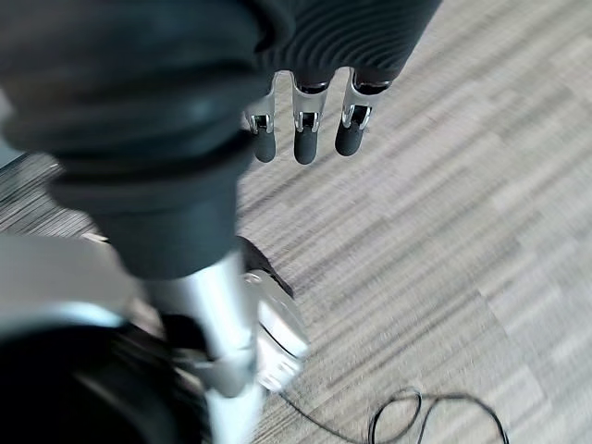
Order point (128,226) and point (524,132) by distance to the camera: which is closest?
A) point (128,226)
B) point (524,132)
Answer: A)
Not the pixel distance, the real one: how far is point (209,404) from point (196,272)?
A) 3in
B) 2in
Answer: A)
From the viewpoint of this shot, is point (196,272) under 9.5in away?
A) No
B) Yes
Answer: B)
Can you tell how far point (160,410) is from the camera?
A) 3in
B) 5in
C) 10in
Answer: B)
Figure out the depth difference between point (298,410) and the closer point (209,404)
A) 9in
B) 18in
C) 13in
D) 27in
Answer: B)
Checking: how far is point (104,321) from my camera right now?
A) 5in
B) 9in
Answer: A)
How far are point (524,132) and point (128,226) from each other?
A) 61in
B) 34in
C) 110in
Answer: B)
